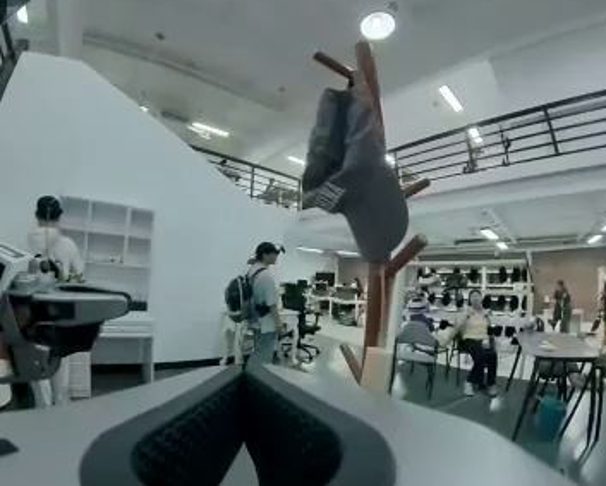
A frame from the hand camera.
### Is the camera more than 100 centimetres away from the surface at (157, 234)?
Yes

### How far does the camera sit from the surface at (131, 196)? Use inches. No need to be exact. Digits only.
91

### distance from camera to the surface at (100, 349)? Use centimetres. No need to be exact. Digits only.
209

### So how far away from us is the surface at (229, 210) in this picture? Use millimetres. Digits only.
3354

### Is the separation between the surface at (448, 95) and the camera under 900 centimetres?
Yes

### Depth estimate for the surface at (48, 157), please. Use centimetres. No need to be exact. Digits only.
171

